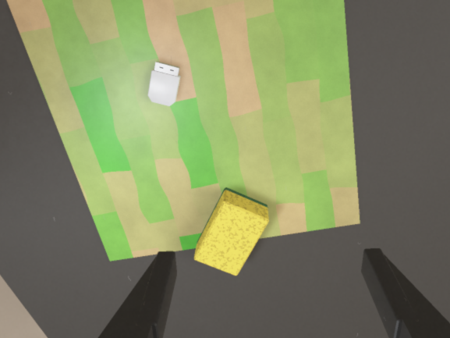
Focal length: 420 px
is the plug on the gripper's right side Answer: No.
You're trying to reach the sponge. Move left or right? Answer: left
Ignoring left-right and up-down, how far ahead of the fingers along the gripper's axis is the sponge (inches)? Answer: 10.6
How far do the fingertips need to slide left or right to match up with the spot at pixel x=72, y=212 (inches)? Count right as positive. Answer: -8.6
